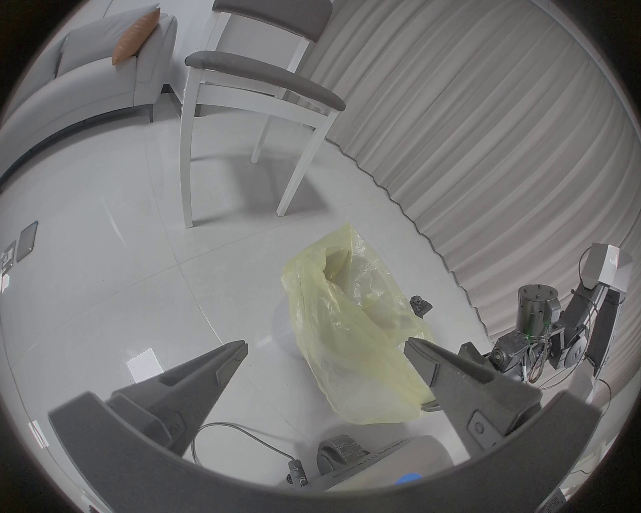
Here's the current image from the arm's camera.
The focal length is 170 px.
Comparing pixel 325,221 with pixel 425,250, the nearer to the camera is pixel 325,221.
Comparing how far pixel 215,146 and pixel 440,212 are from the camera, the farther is pixel 440,212.
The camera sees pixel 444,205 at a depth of 1.123 m.
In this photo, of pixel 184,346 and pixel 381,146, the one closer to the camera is pixel 184,346.
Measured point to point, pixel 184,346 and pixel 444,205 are 1.628 m apart.
